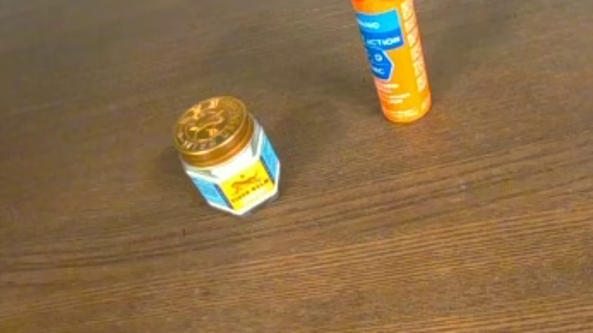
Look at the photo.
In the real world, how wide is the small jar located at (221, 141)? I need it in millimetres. 42 mm.
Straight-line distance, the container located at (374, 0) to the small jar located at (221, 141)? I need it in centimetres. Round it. 9 cm.
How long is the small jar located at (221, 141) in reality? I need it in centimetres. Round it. 6 cm.
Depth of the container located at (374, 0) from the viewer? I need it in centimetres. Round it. 25 cm.
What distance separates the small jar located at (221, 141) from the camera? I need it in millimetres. 261 mm.
